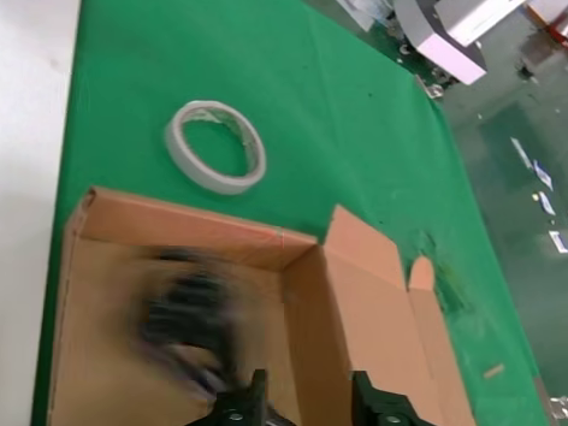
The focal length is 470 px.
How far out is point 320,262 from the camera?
0.366 metres

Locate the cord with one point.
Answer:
(183, 309)

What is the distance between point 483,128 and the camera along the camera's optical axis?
3182mm

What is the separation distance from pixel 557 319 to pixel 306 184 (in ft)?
8.330

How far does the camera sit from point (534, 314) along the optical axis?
7.664 ft

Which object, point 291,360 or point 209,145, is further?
point 209,145

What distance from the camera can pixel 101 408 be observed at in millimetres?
261

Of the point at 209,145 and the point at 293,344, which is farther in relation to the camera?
the point at 209,145

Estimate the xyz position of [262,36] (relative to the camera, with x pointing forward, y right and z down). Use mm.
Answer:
(562, -25, -211)

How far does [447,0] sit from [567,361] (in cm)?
210.4

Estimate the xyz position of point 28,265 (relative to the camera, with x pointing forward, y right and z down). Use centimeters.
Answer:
(27.2, -14.8, 3.0)

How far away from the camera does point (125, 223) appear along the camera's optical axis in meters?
0.295

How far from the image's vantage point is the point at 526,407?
21.23 inches

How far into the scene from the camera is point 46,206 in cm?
29.5

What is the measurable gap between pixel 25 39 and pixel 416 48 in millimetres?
2634

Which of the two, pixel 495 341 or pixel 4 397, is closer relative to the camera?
pixel 4 397

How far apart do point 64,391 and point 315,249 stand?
0.198m

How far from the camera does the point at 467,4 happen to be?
2.671m
